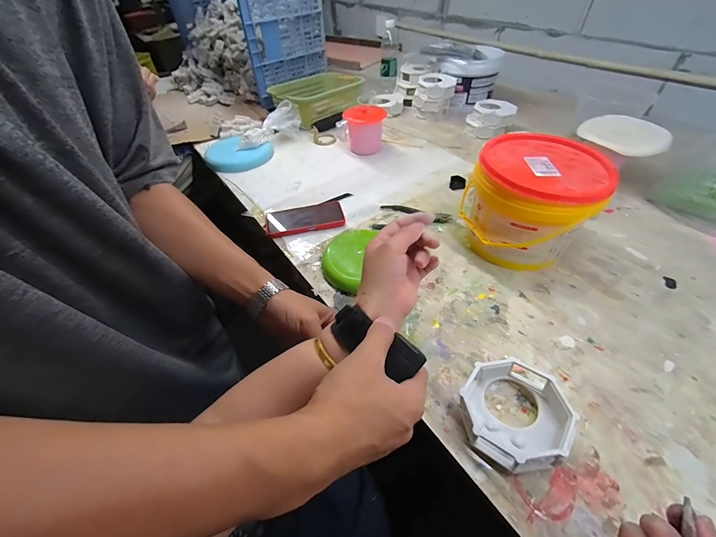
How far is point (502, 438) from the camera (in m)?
0.346
